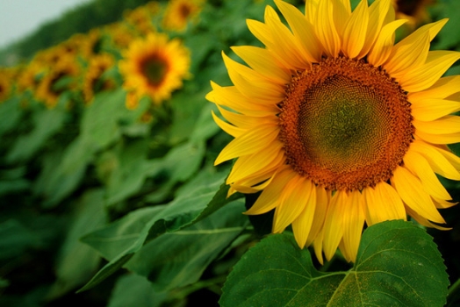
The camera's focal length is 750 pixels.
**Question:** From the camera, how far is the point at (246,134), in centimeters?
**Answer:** 65.3

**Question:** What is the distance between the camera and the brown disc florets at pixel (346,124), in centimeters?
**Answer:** 67.1

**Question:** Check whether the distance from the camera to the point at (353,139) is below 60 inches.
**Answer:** Yep.

